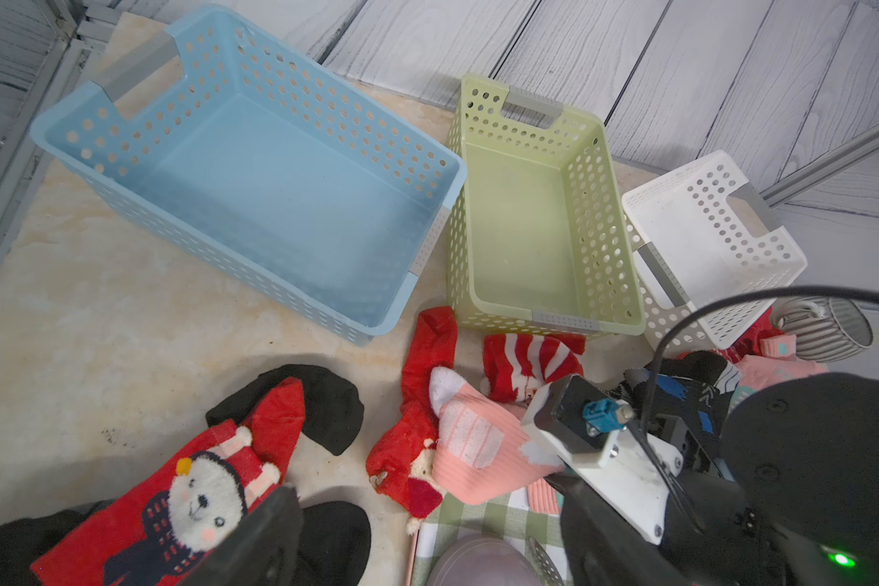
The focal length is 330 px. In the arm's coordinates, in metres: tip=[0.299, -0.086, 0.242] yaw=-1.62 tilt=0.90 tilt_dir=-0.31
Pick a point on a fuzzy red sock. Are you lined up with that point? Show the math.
Fuzzy red sock: at (398, 465)
Spot straight below the gripper: (344, 467)
Error right in the picture: about 0.041 m
Error up in the picture: about 0.003 m
Picture right, in the arm's axes = (cos(yaw), sin(yaw)) = (cos(-1.62), sin(-1.62)) = (-0.049, -0.999)
Picture up, in the arm's axes = (-sin(yaw), cos(yaw)) = (0.999, -0.049)
Move = error right * picture right + error up * picture up = 0.041 * (-0.049, -0.999) + 0.003 * (0.999, -0.049) = (0.001, -0.041) m
Goal = tip + move = (0.299, -0.086) + (0.001, -0.041) = (0.300, -0.127) m
Length of the move = sqrt(0.001^2 + (-0.041)^2) = 0.041 m
Lined up (within 0.02 m)? 0.041 >= 0.02, so no
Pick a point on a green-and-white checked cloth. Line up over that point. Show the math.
Green-and-white checked cloth: at (506, 519)
Spot straight below the gripper: (344, 467)
Error right in the picture: about 0.154 m
Error up in the picture: about -0.044 m
Picture right, in the arm's axes = (cos(yaw), sin(yaw)) = (cos(-1.62), sin(-1.62)) = (-0.049, -0.999)
Picture up, in the arm's axes = (-sin(yaw), cos(yaw)) = (0.999, -0.049)
Move = error right * picture right + error up * picture up = 0.154 * (-0.049, -0.999) + (-0.044) * (0.999, -0.049) = (-0.052, -0.152) m
Goal = tip + move = (0.299, -0.086) + (-0.052, -0.152) = (0.247, -0.238) m
Length of the move = sqrt((-0.052)^2 + (-0.152)^2) = 0.161 m
Already lined up (within 0.02 m)? 0.161 >= 0.02, so no
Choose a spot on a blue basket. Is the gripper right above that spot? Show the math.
Blue basket: at (261, 165)
Spot straight below the gripper: (344, 467)
Error right in the picture: about -0.115 m
Error up in the picture: about 0.290 m
Picture right, in the arm's axes = (cos(yaw), sin(yaw)) = (cos(-1.62), sin(-1.62)) = (-0.049, -0.999)
Picture up, in the arm's axes = (-sin(yaw), cos(yaw)) = (0.999, -0.049)
Move = error right * picture right + error up * picture up = -0.115 * (-0.049, -0.999) + 0.290 * (0.999, -0.049) = (0.295, 0.101) m
Goal = tip + move = (0.299, -0.086) + (0.295, 0.101) = (0.594, 0.015) m
Length of the move = sqrt(0.295^2 + 0.101^2) = 0.312 m
Lined up (within 0.02 m)? 0.312 >= 0.02, so no
